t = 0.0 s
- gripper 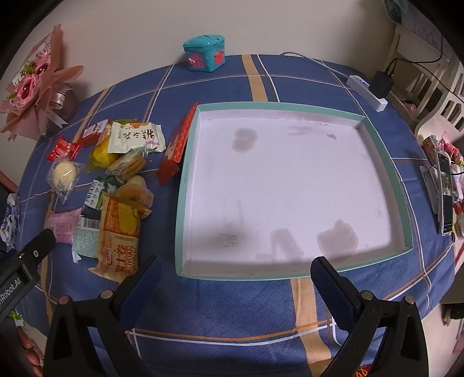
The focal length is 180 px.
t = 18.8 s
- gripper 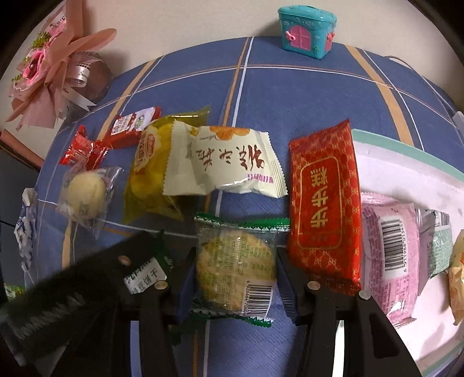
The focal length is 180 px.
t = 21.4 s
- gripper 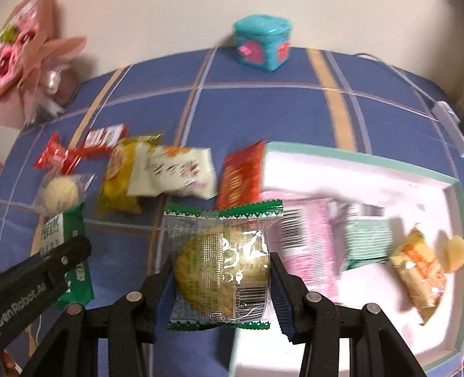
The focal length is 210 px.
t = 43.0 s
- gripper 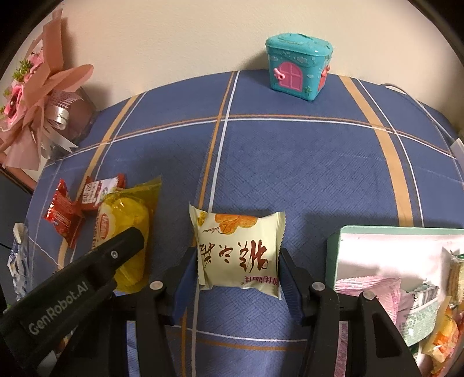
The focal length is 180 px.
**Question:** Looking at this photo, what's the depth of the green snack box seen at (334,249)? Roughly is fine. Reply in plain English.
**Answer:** The distance from the camera to the green snack box seen at (334,249) is 0.11 m.

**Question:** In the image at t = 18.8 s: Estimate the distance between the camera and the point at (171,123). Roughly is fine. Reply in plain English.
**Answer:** Looking through the camera, the point at (171,123) is about 0.13 m away.

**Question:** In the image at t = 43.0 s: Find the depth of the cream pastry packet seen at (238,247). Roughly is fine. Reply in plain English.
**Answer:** Relative to the camera, the cream pastry packet seen at (238,247) sits at a depth of 0.11 m.

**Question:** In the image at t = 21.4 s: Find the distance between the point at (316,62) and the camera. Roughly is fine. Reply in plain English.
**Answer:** The camera sees the point at (316,62) at a depth of 0.32 m.

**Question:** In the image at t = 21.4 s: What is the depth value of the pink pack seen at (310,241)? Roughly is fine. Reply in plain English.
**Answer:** The camera is separated from the pink pack seen at (310,241) by 0.15 m.

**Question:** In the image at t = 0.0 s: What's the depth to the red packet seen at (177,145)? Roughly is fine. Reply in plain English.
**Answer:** The red packet seen at (177,145) lies at roughly 0.20 m from the camera.

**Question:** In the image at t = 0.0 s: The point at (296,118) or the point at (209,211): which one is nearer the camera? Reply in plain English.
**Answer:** Of the two, the point at (296,118) and the point at (209,211), the one nearest the camera is the point at (209,211).

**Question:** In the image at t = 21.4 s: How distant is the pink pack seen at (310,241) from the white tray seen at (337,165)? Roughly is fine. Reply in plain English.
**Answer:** From the white tray seen at (337,165) to the pink pack seen at (310,241) it is 0.11 m.

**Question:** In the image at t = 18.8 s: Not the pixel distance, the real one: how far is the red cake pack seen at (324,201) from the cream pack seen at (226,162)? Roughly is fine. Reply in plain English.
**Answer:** The segment joining the red cake pack seen at (324,201) and the cream pack seen at (226,162) has a length of 0.07 m.

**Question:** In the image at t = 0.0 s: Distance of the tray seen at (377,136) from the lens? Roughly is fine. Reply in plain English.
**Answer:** Seen from the camera, the tray seen at (377,136) lies at a depth of 0.21 m.

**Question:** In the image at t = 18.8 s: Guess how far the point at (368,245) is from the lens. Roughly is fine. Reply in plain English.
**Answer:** The point at (368,245) has a depth from the camera of 0.09 m.

